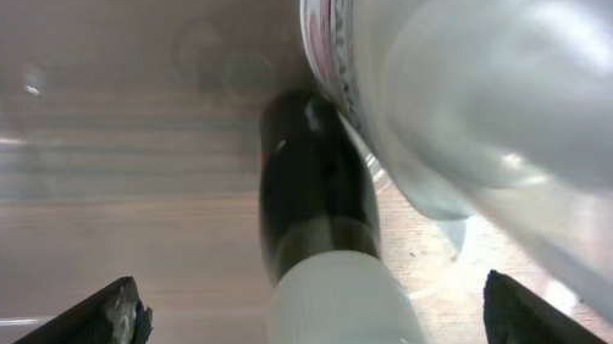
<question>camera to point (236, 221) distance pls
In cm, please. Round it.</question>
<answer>Approximately 19 cm</answer>
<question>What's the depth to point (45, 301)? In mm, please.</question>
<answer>Approximately 202 mm</answer>
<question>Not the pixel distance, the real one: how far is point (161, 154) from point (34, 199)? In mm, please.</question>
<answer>Approximately 63 mm</answer>
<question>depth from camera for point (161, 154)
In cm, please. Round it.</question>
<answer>Approximately 17 cm</answer>
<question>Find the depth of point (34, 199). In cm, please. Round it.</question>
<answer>Approximately 18 cm</answer>
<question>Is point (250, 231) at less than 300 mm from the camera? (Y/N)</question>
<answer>Y</answer>
